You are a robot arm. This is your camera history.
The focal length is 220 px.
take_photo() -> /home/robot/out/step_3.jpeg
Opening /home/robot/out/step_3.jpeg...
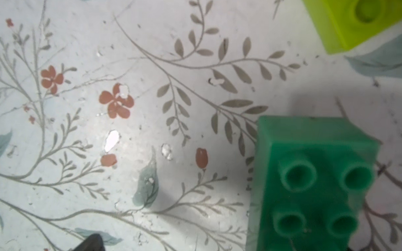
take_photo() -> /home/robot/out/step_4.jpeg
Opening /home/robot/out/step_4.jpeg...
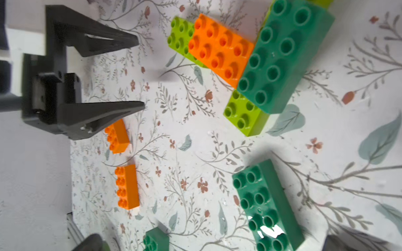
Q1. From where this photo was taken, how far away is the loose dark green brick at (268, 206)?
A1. Roughly 17.0 cm from the viewpoint.

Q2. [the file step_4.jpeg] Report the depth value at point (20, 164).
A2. I'd say 66.7 cm.

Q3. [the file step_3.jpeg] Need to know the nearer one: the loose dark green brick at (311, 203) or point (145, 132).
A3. That's the loose dark green brick at (311, 203).

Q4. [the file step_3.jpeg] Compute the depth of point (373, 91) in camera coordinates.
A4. About 8.4 cm.

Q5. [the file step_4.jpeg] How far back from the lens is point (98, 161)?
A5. The camera is 50.5 cm from point (98, 161).

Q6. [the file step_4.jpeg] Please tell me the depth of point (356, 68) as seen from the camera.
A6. Its depth is about 13.6 cm.

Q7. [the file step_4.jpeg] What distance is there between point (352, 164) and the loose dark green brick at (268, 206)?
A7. About 6.6 cm apart.

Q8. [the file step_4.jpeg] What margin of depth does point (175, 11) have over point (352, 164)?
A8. I'd say 12.8 cm.

